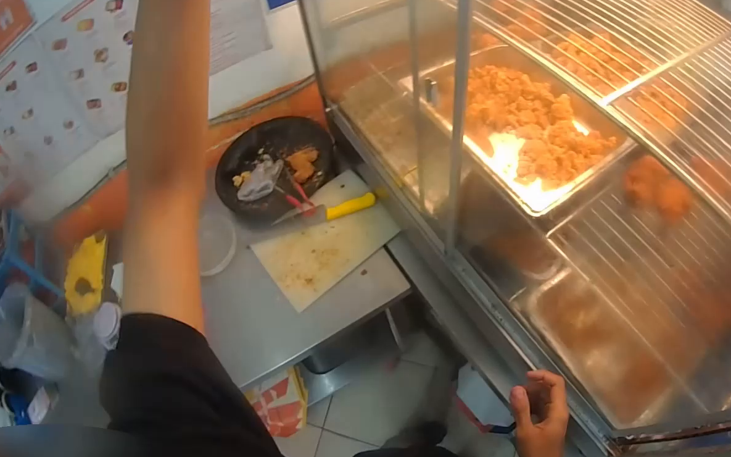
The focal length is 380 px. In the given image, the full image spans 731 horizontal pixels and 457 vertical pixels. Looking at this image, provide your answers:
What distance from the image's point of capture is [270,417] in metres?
1.37

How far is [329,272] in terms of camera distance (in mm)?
903

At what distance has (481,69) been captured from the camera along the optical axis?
2.021ft

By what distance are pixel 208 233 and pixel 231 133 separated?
1.218ft

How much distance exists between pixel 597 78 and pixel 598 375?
0.55 meters

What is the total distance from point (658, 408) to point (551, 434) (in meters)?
0.24

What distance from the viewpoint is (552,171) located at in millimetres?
509

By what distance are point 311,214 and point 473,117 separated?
535 millimetres

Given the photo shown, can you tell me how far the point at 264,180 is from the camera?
994mm

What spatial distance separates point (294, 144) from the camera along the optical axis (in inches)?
44.41

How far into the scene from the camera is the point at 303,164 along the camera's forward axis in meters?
1.04

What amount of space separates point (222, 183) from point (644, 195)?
1.04 meters

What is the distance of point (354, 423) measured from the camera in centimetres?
145.9

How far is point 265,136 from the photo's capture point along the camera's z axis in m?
1.18

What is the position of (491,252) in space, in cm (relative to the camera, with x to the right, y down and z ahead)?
(25.4, 5.0, 73.7)

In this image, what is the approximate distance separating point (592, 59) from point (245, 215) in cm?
92.7

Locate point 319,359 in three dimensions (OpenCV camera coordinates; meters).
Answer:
(-0.201, 0.526, 1.474)

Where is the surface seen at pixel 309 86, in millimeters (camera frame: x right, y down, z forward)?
(-196, -456, 1178)
